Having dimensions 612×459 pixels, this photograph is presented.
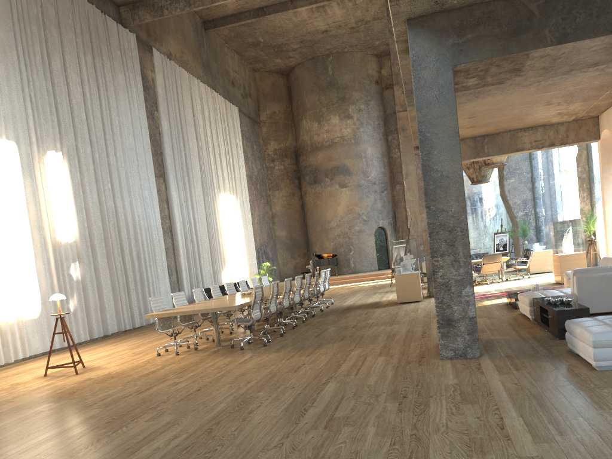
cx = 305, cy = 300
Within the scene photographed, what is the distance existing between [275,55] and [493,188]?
12.7 meters

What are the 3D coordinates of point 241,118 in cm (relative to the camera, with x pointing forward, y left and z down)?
(2502, 309, -866)

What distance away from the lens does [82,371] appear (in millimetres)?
8424

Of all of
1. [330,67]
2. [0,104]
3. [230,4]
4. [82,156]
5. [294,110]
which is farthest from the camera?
[294,110]

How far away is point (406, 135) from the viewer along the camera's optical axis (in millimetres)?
19991

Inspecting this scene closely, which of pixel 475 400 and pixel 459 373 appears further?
pixel 459 373

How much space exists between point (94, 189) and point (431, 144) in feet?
32.5

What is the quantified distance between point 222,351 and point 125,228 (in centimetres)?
711

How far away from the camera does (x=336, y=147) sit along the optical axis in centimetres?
2703

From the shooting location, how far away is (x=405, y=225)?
28552 mm

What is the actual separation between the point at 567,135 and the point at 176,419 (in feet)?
38.5

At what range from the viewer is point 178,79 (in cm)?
1845

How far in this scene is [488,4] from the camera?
5.62 metres

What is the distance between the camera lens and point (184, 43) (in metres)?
19.6

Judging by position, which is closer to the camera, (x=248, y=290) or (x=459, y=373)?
(x=459, y=373)

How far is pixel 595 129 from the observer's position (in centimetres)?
1232

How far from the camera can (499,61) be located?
582 cm

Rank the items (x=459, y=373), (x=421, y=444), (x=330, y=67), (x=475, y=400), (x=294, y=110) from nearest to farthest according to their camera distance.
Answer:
1. (x=421, y=444)
2. (x=475, y=400)
3. (x=459, y=373)
4. (x=330, y=67)
5. (x=294, y=110)

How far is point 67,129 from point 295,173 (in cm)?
1781

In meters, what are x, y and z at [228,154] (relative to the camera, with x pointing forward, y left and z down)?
(22.32, 3.31, -6.21)

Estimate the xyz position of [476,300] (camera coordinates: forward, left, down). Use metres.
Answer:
(11.61, -3.77, 0.01)

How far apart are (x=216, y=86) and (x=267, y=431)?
825 inches

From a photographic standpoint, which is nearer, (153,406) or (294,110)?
(153,406)
